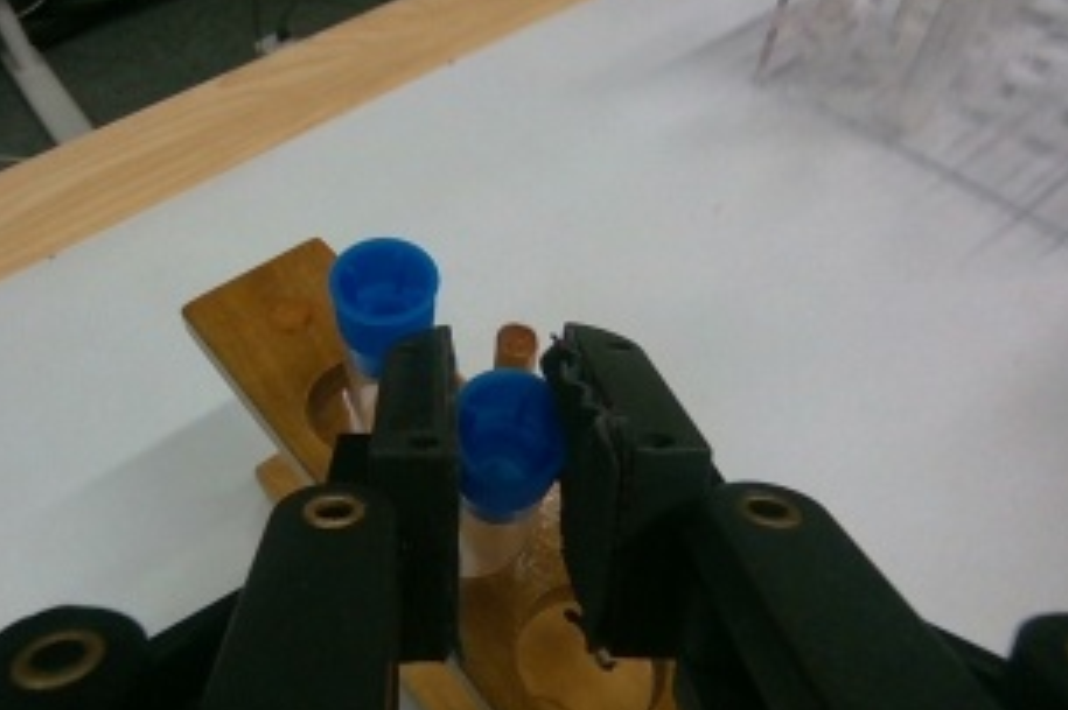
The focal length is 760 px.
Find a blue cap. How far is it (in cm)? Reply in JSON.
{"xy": [509, 410], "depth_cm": 8.9}
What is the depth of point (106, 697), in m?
0.054
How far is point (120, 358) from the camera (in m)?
0.264
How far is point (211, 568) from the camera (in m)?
0.217
